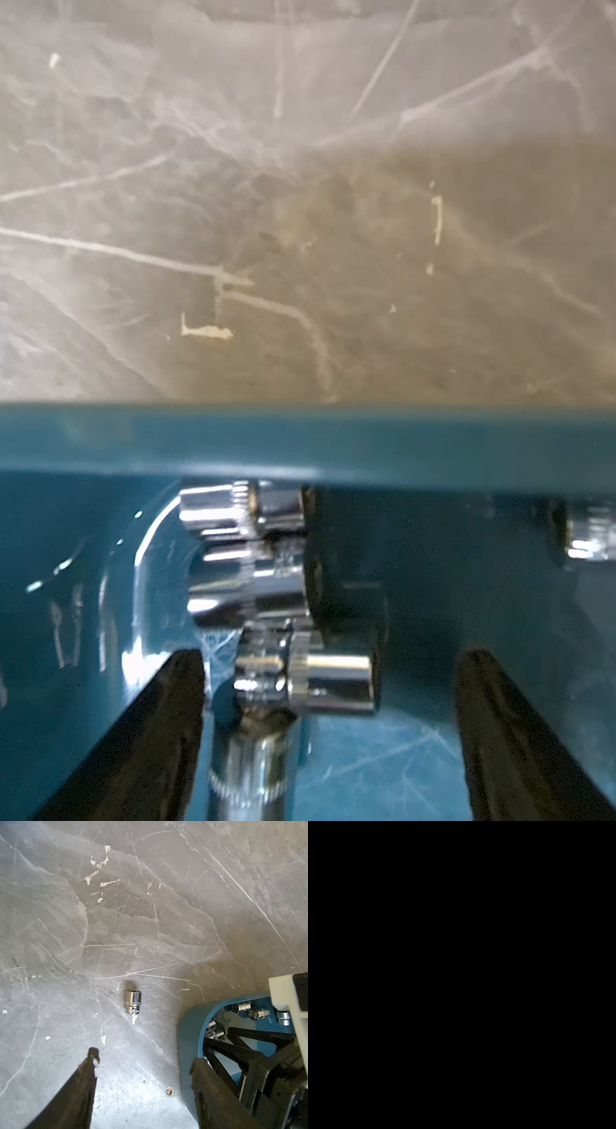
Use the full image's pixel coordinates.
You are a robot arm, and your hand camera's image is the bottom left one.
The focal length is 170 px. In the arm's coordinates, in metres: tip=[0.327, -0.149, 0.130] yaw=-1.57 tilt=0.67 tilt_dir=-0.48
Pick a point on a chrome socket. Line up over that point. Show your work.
Chrome socket: pixel (133, 1002)
Going straight down, the gripper lands at: (107, 1026)
Gap right in the image ≈ 0.028 m
Gap up in the image ≈ 0.028 m
Image right, in the arm's axes = (cos(yaw), sin(yaw)) = (cos(-1.57), sin(-1.57)) = (0.001, -1.000)
Image up, in the arm's axes = (-sin(yaw), cos(yaw)) = (1.000, 0.001)
Move = gap right × image right + gap up × image up = 0.028 × (0.001, -1.000) + 0.028 × (1.000, 0.001) = (0.028, -0.028) m
Goal = tip + move = (0.327, -0.149) + (0.028, -0.028) = (0.355, -0.177) m
Distance to move = √(0.028² + (-0.028)²) = 0.040 m
Lined up to begin with (within 0.02 m)? 0.040 ≥ 0.02, so no
